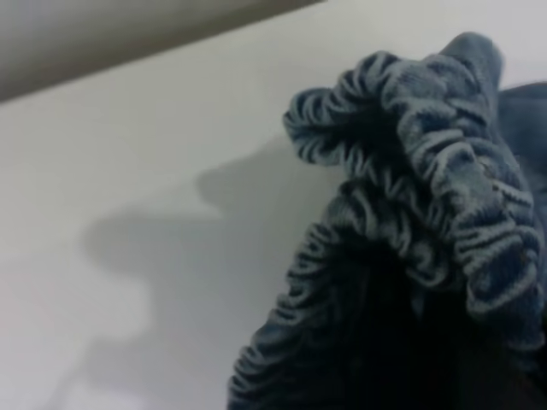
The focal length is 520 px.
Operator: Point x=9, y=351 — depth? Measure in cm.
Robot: It's about 34.3 cm away.
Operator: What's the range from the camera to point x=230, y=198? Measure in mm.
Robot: 383 mm from the camera.
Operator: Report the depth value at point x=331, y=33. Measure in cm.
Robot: Looks like 42.7 cm.
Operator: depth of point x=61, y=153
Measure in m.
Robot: Somewhere near 0.386 m.
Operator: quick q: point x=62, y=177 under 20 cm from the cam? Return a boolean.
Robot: False
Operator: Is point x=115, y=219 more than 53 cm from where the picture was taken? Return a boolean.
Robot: False
